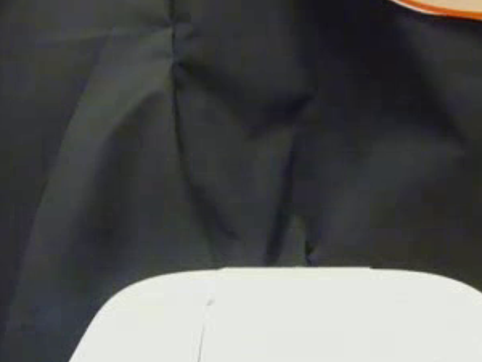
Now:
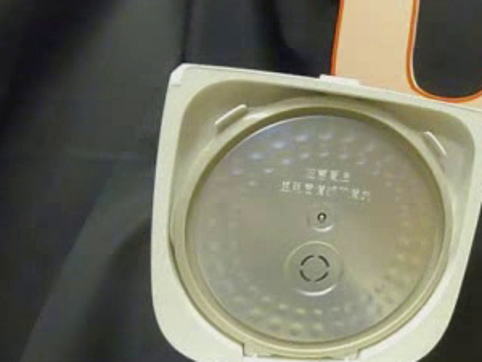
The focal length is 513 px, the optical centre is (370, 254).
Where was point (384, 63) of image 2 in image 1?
out of view
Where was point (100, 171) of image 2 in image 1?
[87, 56]
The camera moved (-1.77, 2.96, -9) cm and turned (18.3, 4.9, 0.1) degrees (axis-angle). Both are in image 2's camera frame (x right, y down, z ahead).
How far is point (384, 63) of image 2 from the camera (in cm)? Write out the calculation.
In image 1: out of view, so can't triangulate
Estimated depth ≈ 62.3 cm
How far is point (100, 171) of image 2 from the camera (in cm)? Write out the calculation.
In image 1: (87, 56)
Lens distortion: too large to triangulate
Estimated depth ≈ 64.5 cm
